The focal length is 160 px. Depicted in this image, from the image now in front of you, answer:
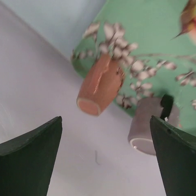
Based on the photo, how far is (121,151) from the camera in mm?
423

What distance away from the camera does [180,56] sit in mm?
220

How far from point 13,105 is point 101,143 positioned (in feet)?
0.690

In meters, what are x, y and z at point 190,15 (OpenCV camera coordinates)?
(0.108, -0.097, 0.179)

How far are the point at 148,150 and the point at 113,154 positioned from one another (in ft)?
0.447

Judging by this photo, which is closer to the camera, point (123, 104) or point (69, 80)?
point (123, 104)

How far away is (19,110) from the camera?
1.036ft

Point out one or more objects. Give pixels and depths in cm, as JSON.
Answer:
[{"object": "floral green tray", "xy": [188, 44], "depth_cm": 20.4}]

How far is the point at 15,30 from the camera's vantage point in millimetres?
335

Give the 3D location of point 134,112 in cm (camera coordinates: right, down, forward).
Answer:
(8.3, 3.2, 35.9)

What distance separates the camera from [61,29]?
11.05 inches

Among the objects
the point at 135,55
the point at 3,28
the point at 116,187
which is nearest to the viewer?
the point at 135,55

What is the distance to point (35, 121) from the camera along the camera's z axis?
32.6 cm

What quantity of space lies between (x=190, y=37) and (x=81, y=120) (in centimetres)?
27.7

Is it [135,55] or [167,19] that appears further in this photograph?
[135,55]

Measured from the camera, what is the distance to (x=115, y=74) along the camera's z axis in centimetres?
27.0

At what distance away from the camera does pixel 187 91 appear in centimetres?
26.1

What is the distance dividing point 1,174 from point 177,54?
9.29 inches
